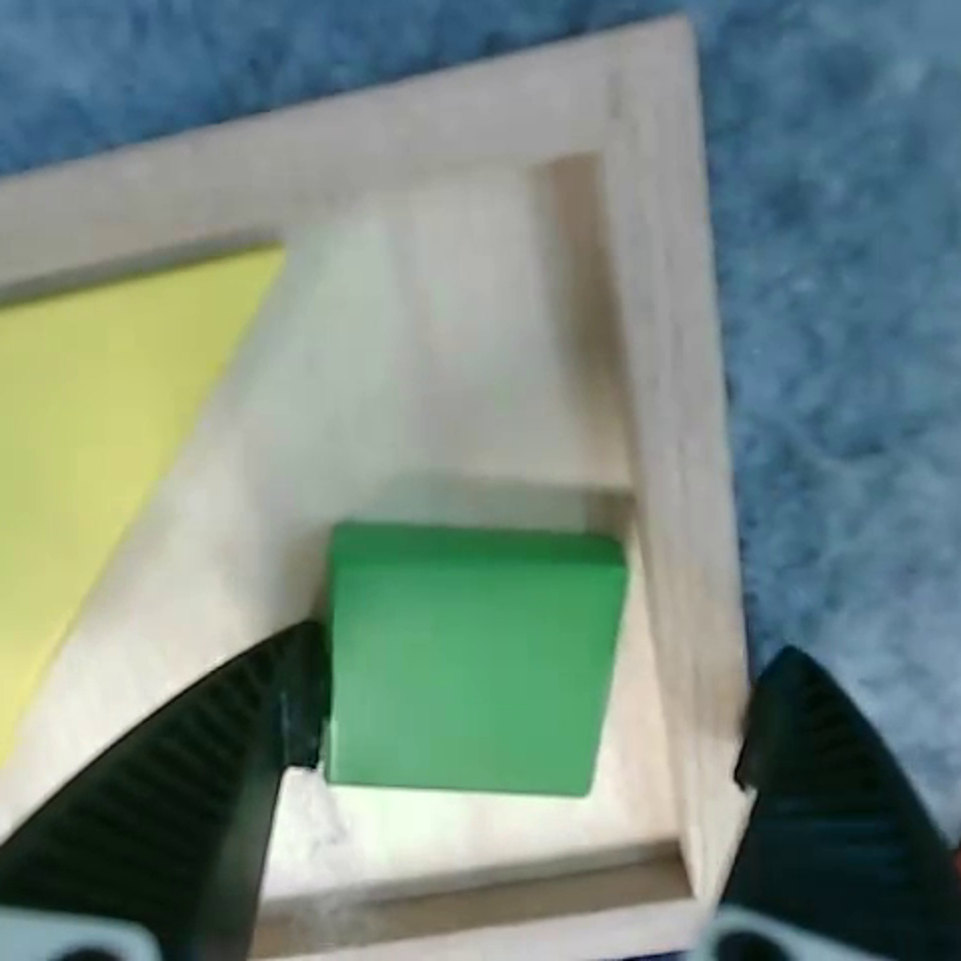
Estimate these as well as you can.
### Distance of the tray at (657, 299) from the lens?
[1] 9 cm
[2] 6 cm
[1] 9 cm

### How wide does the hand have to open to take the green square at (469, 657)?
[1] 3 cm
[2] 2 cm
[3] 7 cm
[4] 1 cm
[1] 3 cm

